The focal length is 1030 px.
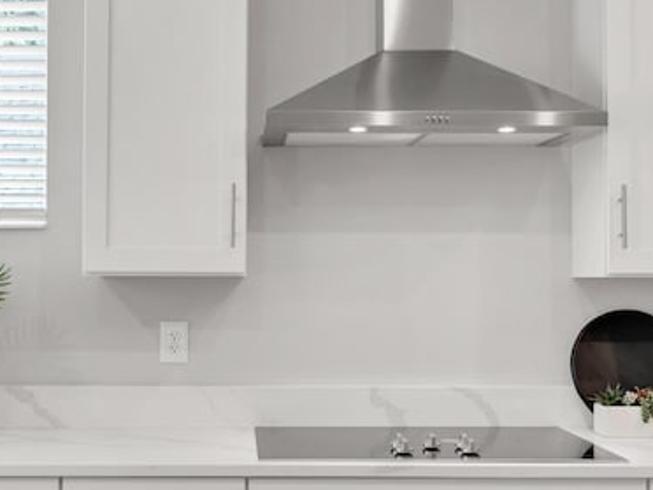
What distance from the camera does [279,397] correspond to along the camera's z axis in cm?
284

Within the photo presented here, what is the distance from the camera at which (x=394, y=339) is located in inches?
114

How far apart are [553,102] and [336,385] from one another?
3.15ft

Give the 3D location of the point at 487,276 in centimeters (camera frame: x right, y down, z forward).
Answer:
(45, 9, 293)

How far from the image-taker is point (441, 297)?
292 centimetres

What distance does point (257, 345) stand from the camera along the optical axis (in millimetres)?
2870

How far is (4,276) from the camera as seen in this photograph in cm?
278

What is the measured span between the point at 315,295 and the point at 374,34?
0.75m

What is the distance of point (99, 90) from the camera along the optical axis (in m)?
2.54

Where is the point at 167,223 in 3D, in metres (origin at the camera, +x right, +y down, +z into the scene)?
(-0.40, -0.05, 2.55)

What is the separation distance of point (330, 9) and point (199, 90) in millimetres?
547

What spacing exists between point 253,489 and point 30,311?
922 millimetres

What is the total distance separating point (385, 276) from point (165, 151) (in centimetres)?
74

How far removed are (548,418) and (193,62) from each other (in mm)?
1366

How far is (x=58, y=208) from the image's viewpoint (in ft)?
9.31

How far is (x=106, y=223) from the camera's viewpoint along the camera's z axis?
254 cm

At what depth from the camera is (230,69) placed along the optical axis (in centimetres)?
257

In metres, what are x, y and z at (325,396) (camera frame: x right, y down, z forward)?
(0.00, 0.42, 2.85)
